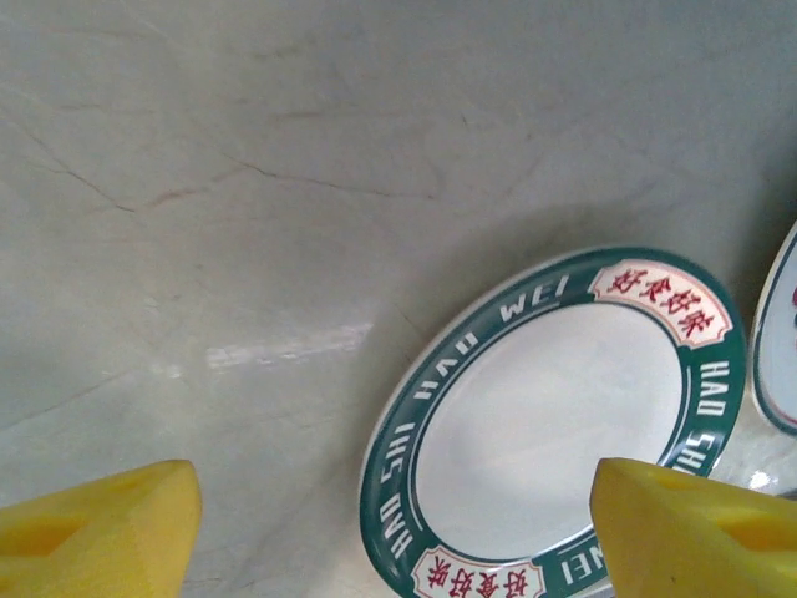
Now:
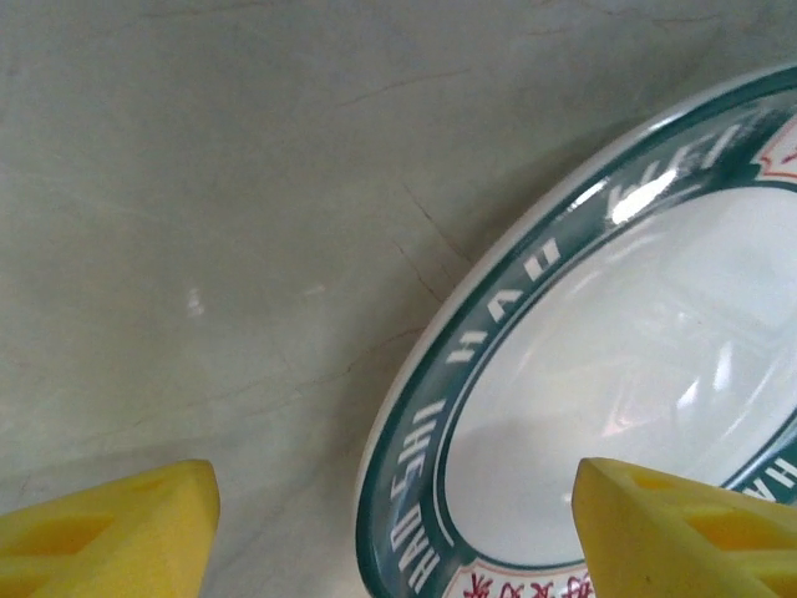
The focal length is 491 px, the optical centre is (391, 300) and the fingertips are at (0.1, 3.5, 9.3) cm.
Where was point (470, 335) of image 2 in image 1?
[427, 383]
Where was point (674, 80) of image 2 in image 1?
[540, 246]
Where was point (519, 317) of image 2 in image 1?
[458, 374]
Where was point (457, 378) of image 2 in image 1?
[422, 409]
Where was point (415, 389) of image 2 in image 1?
[395, 413]
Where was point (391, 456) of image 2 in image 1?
[382, 453]
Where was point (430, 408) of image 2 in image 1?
[405, 425]
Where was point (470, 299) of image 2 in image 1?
[425, 362]
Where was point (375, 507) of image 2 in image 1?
[372, 487]
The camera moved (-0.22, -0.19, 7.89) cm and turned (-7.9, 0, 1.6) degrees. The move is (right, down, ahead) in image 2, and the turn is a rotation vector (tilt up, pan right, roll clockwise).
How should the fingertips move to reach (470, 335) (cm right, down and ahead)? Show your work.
Match in image 1: (427, 383)
Lens distortion: small
With the camera's turn undone = (427, 383) rotated by (7.9, 0, -1.6) degrees = (428, 314)
Shift in x = 428 - 470 = -42 px
Pixels from centre = 428 - 391 = 37 px
Depth = (focal length * move right - pixels from centre * move ahead) / shift = (491 * (-0.22) - 37 * 7.89) / (-42) = (-108.02 - 291.93) / (-42) = -399.95 / (-42) = 9.5 cm
Right of the camera = (x - centre x) * depth / focal length = (470 - 391) * 9.5 / 491 = 1.5 cm
Down from the camera = (y - centre y) * depth / focal length = (335 - 300) * 9.5 / 491 = 0.7 cm
Offset = (right, down, depth) - fingertips = (1.5, 0.7, 9.5) - (0.1, 3.5, 9.3) = (1.4, -2.8, 0.2) cm
Between the fingers? no
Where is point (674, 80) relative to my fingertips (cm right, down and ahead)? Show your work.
Match in image 1: (540, 246)
Lens distortion: small
With the camera's turn undone = (540, 246) rotated by (7.9, 0, -1.6) degrees = (541, 172)
Shift in x = 541 - 674 = -133 px
Pixels from centre = 541 - 391 = 150 px
Depth = (focal length * move right - pixels from centre * move ahead) / shift = (491 * (-0.22) - 150 * 7.89) / (-133) = (-108.02 - 1183.5) / (-133) = -1291.52 / (-133) = 9.7 cm
Right of the camera = (x - centre x) * depth / focal length = (674 - 391) * 9.7 / 491 = 5.6 cm
Down from the camera = (y - centre y) * depth / focal length = (80 - 300) * 9.7 / 491 = -4.3 cm
Offset = (right, down, depth) - fingertips = (5.6, -4.3, 9.7) - (0.1, 3.5, 9.3) = (5.5, -7.8, 0.4) cm
Between the fingers? no
